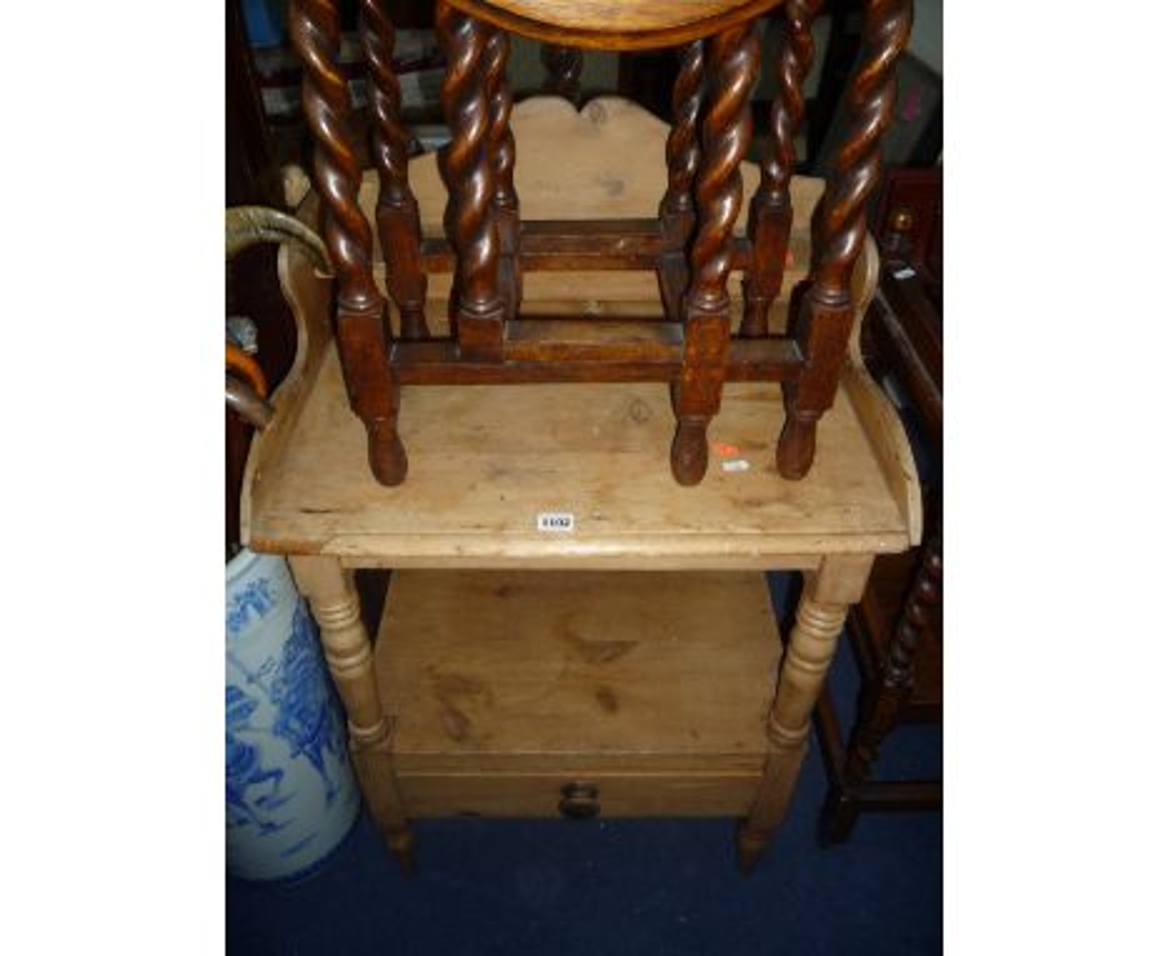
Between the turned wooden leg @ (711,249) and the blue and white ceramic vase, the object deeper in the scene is the blue and white ceramic vase.
